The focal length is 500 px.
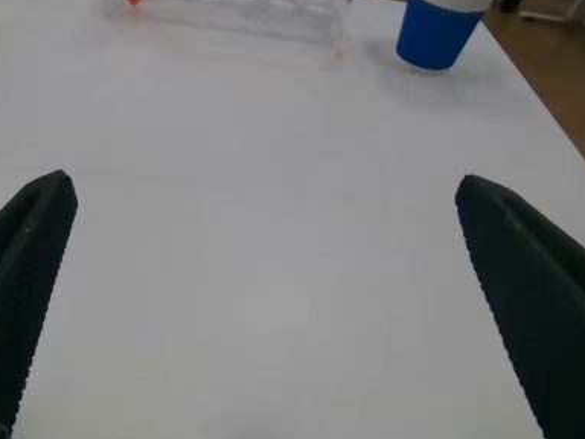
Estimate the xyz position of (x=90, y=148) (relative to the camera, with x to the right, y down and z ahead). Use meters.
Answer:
(-0.142, -0.050, 0.333)

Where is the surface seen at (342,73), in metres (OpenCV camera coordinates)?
(0.046, -0.139, 0.479)

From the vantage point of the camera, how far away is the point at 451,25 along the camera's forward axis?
1.529ft

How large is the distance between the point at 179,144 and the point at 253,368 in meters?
0.181

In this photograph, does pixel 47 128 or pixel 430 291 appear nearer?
pixel 430 291

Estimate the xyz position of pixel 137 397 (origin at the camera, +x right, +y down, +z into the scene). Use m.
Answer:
(-0.071, 0.082, 0.222)

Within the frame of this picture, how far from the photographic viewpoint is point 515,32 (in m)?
2.710

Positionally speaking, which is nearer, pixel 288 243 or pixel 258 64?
pixel 288 243

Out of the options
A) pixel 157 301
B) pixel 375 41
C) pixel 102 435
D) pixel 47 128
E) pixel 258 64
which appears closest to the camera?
pixel 102 435

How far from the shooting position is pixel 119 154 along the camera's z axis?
1.097 feet

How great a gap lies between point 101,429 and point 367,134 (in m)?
0.297

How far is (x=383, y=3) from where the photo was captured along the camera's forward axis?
0.629 m

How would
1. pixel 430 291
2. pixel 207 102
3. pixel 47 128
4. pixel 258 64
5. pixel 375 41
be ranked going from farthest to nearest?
pixel 375 41, pixel 258 64, pixel 207 102, pixel 47 128, pixel 430 291

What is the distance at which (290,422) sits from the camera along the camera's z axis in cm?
23.1

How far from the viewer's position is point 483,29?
2.036ft

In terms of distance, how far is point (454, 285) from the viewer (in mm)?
315

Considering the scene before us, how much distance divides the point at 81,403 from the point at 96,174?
0.514 feet

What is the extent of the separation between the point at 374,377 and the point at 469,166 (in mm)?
216

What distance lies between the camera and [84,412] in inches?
8.31

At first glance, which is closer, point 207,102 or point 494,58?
point 207,102

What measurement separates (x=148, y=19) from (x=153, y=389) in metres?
0.394

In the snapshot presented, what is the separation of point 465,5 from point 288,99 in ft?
0.581

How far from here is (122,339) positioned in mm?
240
